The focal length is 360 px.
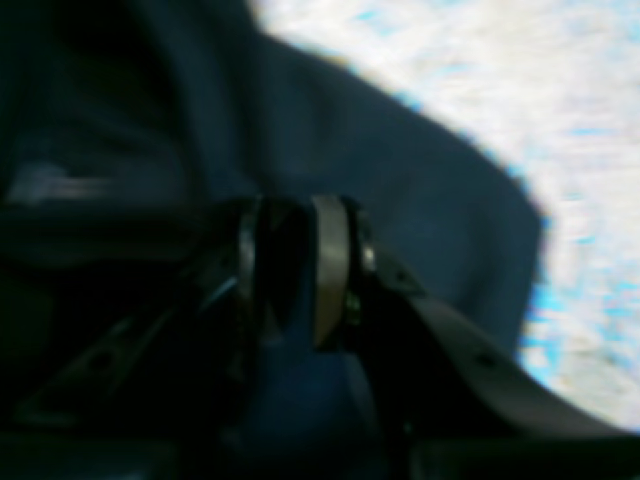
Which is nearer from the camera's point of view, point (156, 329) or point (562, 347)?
point (156, 329)

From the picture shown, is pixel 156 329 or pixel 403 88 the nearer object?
pixel 156 329

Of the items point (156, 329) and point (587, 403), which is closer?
point (156, 329)

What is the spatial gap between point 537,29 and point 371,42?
15.5 centimetres

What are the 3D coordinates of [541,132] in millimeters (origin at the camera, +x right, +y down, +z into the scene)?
(160, -78, 270)

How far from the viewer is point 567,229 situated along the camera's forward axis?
27.3 cm

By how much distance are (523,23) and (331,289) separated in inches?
11.33

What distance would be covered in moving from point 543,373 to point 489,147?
156 millimetres

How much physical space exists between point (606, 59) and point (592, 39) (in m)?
0.02

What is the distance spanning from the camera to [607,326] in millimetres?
283

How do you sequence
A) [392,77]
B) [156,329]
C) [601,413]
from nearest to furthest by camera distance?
[156,329]
[392,77]
[601,413]

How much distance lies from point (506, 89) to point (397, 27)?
9.3cm

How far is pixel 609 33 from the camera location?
1.048 feet

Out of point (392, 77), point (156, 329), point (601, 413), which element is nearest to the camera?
point (156, 329)

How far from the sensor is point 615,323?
0.944ft

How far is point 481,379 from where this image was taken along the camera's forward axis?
59 mm

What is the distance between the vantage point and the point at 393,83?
0.22 m

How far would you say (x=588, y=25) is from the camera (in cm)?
30.7

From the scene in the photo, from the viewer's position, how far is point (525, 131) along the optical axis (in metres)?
0.26

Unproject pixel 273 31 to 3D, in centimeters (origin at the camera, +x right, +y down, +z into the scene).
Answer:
(-2.4, -10.6, 18.3)

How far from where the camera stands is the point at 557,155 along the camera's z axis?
0.28 m

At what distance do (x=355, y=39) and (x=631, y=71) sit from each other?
0.28 metres

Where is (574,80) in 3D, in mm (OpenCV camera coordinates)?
(198, -125, 292)
